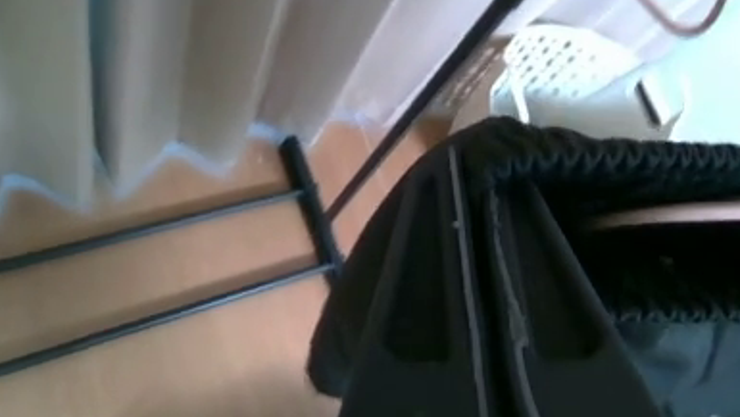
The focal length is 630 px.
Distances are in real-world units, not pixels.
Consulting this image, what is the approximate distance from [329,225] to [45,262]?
0.50m

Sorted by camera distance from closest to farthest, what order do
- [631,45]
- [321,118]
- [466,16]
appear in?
[466,16], [321,118], [631,45]

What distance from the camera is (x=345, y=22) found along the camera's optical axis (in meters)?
0.97

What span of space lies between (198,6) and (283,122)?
0.43m

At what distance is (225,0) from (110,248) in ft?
1.80

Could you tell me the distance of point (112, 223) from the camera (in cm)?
118.4

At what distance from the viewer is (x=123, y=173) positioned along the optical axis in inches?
44.63

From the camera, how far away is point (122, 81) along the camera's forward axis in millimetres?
862

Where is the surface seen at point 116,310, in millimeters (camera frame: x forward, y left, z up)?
(1128, 437, -177)

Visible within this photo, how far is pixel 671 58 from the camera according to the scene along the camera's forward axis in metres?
1.61

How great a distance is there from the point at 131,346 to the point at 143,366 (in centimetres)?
3.9

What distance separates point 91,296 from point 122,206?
0.585 feet

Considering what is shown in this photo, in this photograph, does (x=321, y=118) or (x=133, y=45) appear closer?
(x=133, y=45)

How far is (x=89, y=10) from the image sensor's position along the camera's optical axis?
72.8 cm

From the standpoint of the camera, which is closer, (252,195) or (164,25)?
(164,25)

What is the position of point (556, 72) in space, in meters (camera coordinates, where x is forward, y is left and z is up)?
(1.443, -0.443, 0.324)

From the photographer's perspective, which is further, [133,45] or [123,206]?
[123,206]

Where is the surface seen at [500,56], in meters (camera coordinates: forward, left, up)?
(1.197, -0.257, 0.297)

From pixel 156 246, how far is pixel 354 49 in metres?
0.52

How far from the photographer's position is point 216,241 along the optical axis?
1.23m

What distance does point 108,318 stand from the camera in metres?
1.12

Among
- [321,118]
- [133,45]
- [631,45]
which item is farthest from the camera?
[631,45]

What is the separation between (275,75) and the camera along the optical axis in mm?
1156
